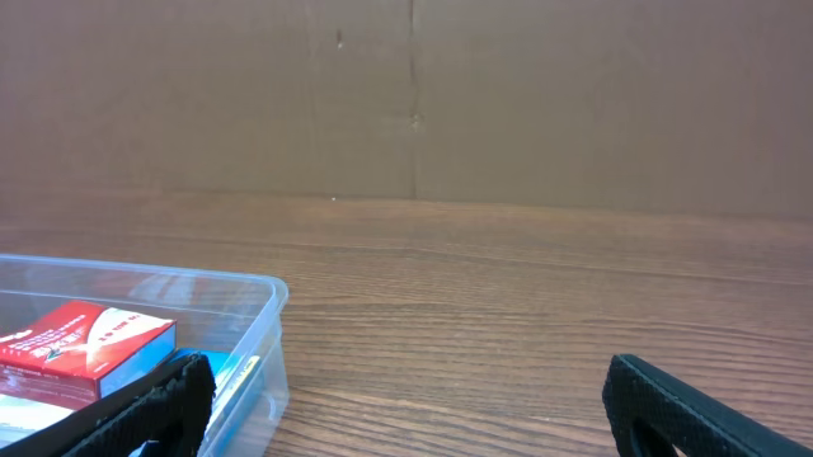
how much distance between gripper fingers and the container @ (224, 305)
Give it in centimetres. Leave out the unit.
23.5
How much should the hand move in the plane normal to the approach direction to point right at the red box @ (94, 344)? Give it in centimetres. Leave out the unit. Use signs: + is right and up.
(-19.9, -10.7)
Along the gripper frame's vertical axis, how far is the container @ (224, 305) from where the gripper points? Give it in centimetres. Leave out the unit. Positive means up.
-10.1
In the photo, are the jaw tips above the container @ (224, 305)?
no
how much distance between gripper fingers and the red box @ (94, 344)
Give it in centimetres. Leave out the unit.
26.3
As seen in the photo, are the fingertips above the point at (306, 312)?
no
